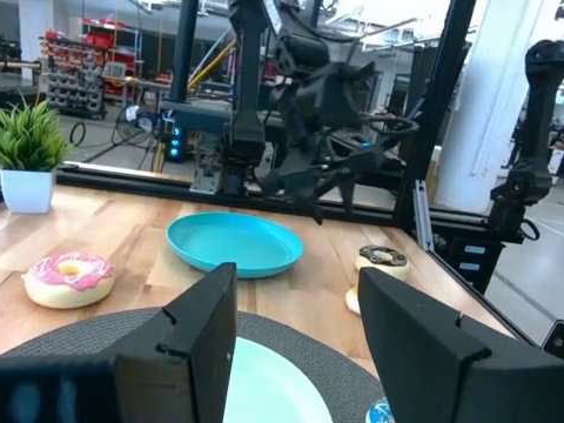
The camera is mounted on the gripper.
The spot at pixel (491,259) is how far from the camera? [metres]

0.807 metres.

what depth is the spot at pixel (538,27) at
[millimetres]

2293 millimetres.

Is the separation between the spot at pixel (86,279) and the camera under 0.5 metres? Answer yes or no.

Yes.

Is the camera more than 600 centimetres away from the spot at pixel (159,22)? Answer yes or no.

No.

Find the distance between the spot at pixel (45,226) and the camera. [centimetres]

49.1 centimetres.

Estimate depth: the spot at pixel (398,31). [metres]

3.676 metres.

